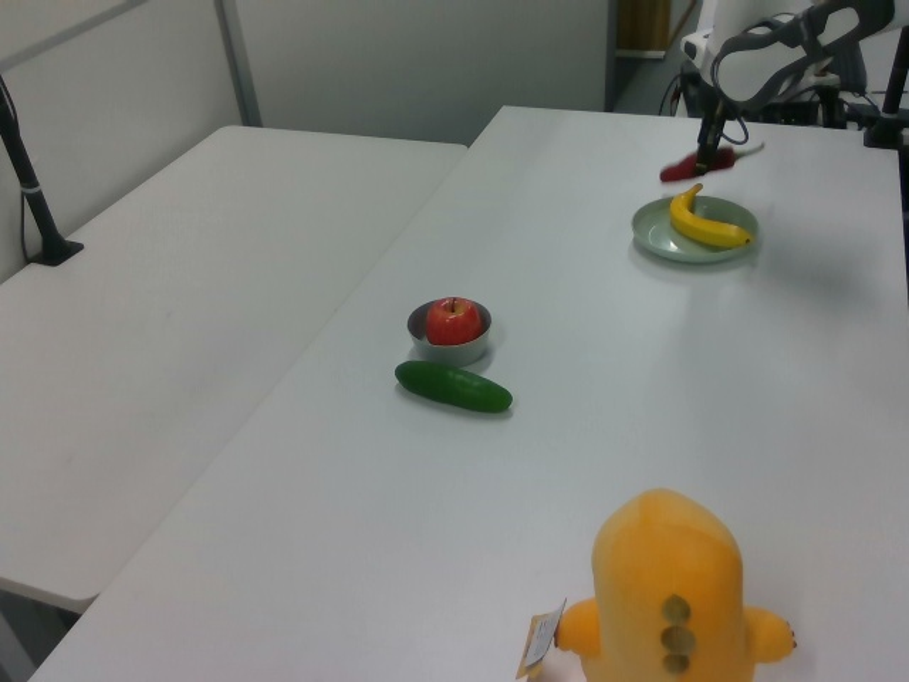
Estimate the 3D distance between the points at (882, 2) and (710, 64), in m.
0.32
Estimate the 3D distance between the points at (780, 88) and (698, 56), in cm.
21.0
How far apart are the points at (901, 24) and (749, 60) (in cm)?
18.2
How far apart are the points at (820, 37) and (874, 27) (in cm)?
6.3
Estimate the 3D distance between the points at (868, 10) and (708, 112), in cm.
36.5
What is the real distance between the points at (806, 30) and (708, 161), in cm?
35.5
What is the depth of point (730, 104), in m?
1.33
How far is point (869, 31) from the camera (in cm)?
101.9
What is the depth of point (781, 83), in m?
1.13
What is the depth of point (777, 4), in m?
1.18
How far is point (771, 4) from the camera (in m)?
1.19
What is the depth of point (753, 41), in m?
1.13
